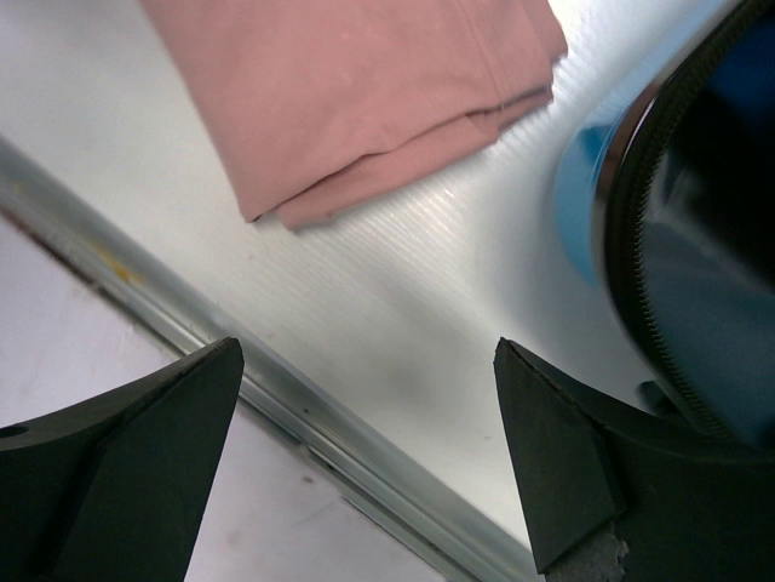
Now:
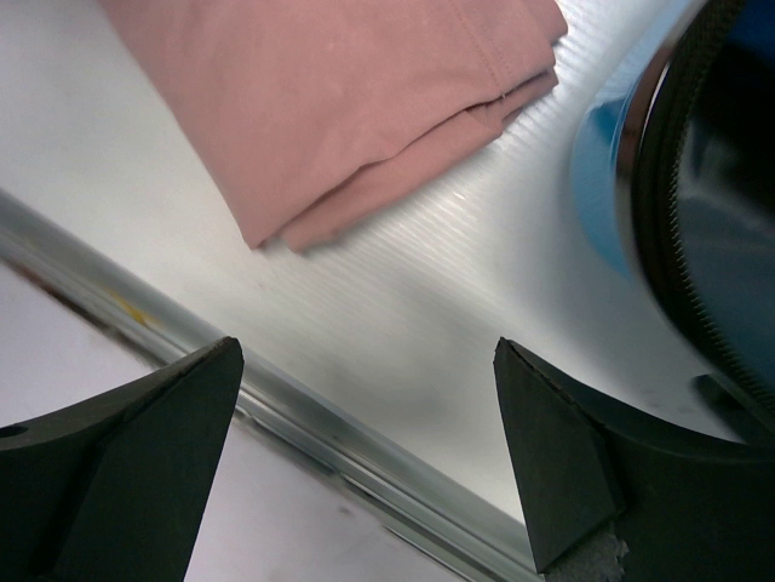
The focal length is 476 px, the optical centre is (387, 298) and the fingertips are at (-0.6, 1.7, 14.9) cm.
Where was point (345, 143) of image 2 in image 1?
[349, 131]
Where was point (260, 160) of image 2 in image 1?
[265, 138]
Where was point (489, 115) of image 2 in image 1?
[487, 123]
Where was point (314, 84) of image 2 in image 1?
[325, 70]
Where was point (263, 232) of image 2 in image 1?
[260, 206]
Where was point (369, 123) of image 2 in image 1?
[374, 114]
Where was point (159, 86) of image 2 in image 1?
[173, 52]
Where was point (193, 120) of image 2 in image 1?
[203, 90]
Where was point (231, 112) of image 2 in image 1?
[242, 87]
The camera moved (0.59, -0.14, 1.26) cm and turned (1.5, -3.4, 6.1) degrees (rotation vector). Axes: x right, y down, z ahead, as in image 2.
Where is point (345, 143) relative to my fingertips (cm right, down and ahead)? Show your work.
Match in image 1: (349, 131)
Lens distortion: small
Corrected for the turn = (349, 131) rotated by (-1.5, 3.4, -6.1) degrees = (361, 149)
Disparity in x = 361 - 345 = 16 px
Pixels from centre = 361 - 387 = -26 px
Depth = (focal length * move right - pixels from centre * move ahead) / disparity = (476 * 0.59 - (-26) * 1.26) / 16 = (280.84 - (-32.76)) / 16 = 313.6 / 16 = 19.6 cm
Right of the camera = (x - centre x) * depth / focal length = (345 - 387) * 19.6 / 476 = -1.7 cm
Down from the camera = (y - centre y) * depth / focal length = (143 - 298) * 19.6 / 476 = -6.4 cm
Offset = (right, down, depth) - fingertips = (-1.7, -6.4, 19.6) - (-0.6, 1.7, 14.9) = (-1.1, -8.1, 4.7) cm
Between the fingers? no
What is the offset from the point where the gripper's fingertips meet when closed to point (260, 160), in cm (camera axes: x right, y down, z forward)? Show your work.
Match in image 1: (265, 138)
Lens distortion: small
Corrected for the turn = (265, 138) rotated by (-1.5, 3.4, -6.1) degrees = (280, 166)
Disparity in x = 280 - 260 = 20 px
Pixels from centre = 280 - 387 = -107 px
Depth = (focal length * move right - pixels from centre * move ahead) / disparity = (476 * 0.59 - (-107) * 1.26) / 20 = (280.84 - (-134.82)) / 20 = 415.66 / 20 = 20.8 cm
Right of the camera = (x - centre x) * depth / focal length = (260 - 387) * 20.8 / 476 = -5.5 cm
Down from the camera = (y - centre y) * depth / focal length = (160 - 298) * 20.8 / 476 = -6.0 cm
Offset = (right, down, depth) - fingertips = (-5.5, -6.0, 20.8) - (-0.6, 1.7, 14.9) = (-4.9, -7.7, 5.9) cm
Between the fingers? no
